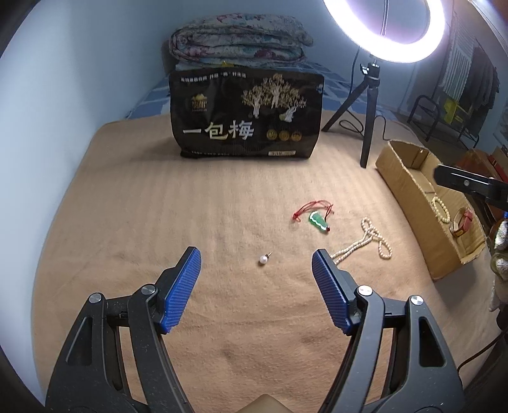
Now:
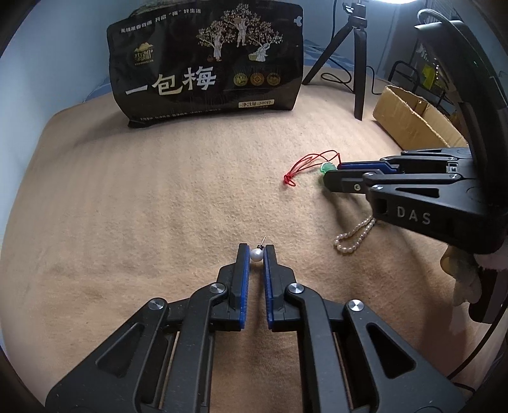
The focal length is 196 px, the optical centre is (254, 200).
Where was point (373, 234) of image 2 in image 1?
[348, 259]
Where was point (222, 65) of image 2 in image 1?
[258, 122]
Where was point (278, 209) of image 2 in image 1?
[286, 235]
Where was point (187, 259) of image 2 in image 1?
[226, 259]
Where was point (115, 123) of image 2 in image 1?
[168, 149]
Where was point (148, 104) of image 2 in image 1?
[200, 143]
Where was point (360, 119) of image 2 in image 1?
[364, 167]
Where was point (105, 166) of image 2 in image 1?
[164, 186]
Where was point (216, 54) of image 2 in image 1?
[255, 113]
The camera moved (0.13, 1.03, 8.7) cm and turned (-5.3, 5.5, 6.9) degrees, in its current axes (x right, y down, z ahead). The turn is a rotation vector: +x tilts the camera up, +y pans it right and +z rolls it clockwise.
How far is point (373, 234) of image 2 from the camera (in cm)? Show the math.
In image 1: (348, 259)
Lens distortion: too large to triangulate
Depth by eye ≈ 14.0 cm
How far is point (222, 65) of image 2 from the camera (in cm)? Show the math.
In image 1: (258, 122)
Lens distortion: too large to triangulate
Depth by eye ≈ 18.4 cm
